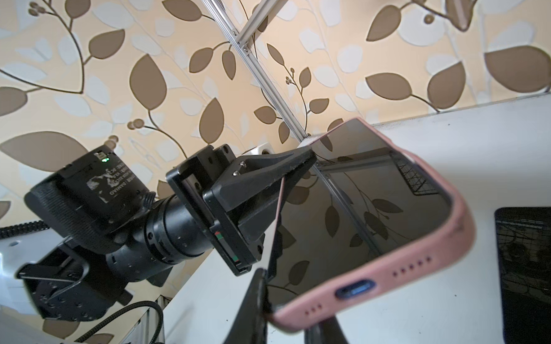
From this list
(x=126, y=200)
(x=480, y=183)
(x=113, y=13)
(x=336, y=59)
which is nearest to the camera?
(x=126, y=200)

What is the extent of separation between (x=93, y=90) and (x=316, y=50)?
623 mm

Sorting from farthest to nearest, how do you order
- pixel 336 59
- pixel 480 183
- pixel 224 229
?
pixel 336 59 > pixel 480 183 > pixel 224 229

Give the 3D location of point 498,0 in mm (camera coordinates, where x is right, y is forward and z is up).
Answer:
(349, 297, 253)

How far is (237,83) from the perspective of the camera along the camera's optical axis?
0.788 m

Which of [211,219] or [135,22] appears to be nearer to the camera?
[211,219]

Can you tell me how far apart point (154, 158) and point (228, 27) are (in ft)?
1.629

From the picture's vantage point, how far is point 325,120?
759 millimetres

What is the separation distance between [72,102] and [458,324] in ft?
2.826

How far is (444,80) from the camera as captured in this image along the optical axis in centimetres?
41.7

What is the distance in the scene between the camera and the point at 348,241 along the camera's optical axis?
0.074 meters

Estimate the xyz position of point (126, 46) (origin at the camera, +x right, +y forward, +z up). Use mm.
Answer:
(-433, 618, 345)

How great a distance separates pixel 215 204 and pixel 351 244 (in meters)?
0.110

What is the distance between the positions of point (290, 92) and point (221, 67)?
26.3 centimetres

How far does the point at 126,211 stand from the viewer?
0.607 feet

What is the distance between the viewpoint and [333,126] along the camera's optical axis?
2.461 feet

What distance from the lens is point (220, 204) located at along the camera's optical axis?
15.7 centimetres

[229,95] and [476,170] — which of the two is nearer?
[476,170]

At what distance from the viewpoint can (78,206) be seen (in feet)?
0.540

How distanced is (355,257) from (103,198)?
0.634ft

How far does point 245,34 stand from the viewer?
699 mm

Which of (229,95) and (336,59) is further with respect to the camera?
(229,95)

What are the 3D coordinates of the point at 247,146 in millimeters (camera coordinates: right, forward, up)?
(-105, 815, 95)
